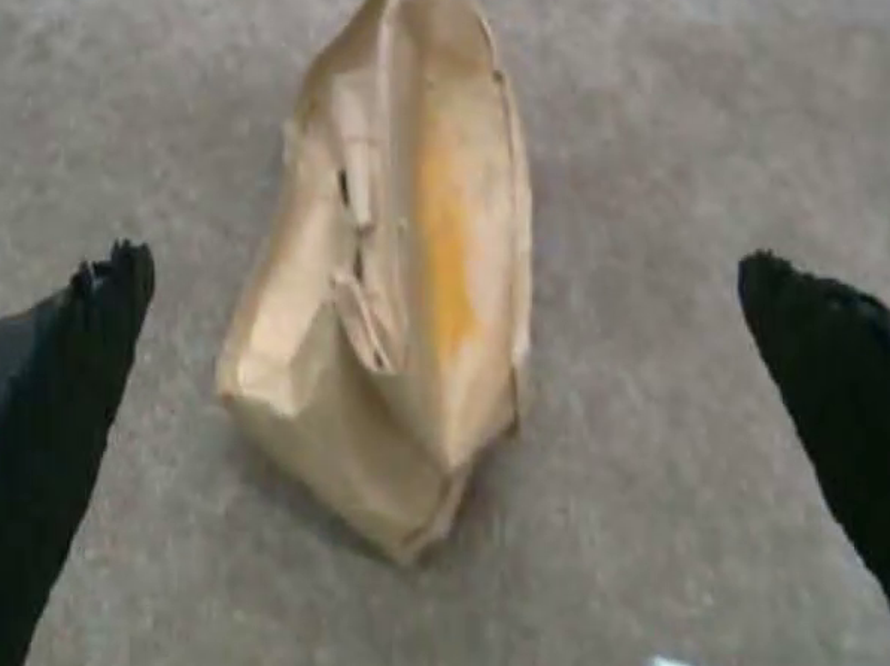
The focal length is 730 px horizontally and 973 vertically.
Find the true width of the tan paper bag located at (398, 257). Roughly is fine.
Best guess: 4 inches.
